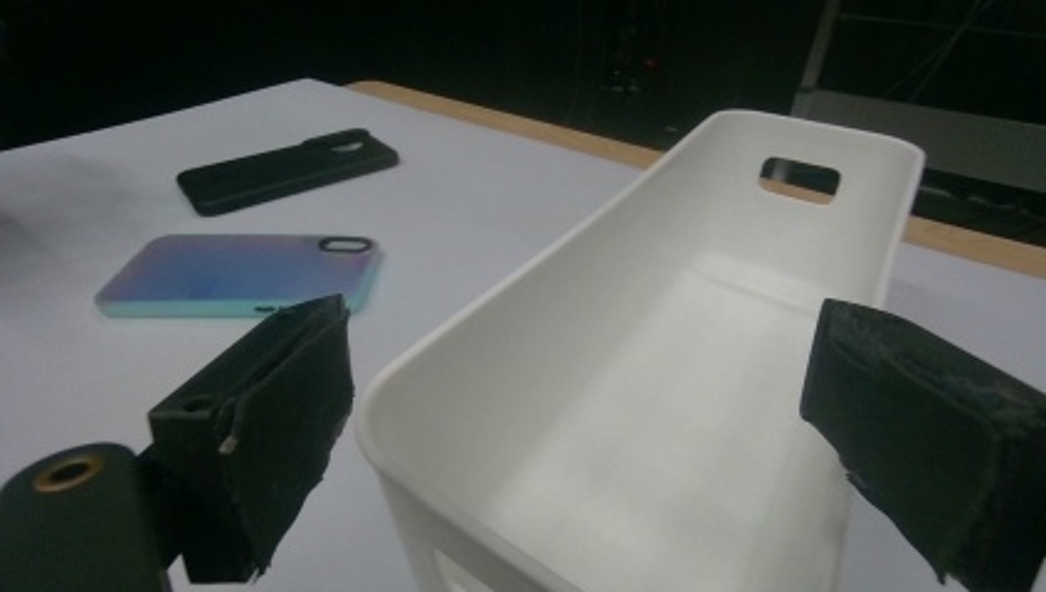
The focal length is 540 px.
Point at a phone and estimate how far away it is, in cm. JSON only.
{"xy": [193, 275], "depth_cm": 31.7}
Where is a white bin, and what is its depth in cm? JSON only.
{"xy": [598, 455], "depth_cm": 22.3}
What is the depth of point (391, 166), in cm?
45.9
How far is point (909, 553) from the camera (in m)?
0.194
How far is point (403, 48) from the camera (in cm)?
160.5
